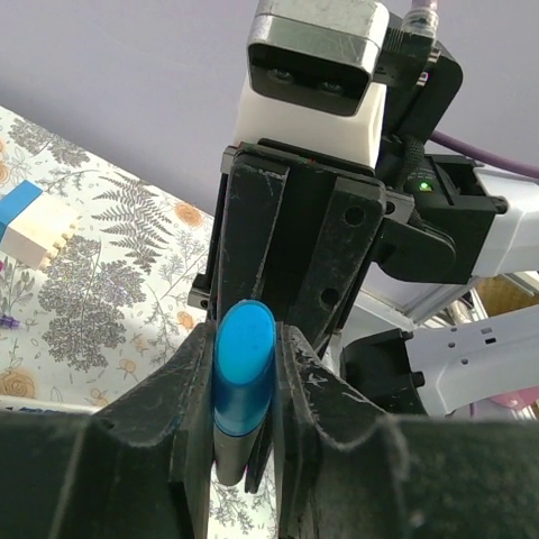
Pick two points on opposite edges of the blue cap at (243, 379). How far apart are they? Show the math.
Physical size ≈ 3.8 cm
Endpoints: (242, 435), (245, 300)
Apparent size = √((245 − 242)² + (435 − 300)²) = 135 px
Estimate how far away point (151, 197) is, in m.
0.606
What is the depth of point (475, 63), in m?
0.549
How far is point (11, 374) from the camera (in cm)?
36.5
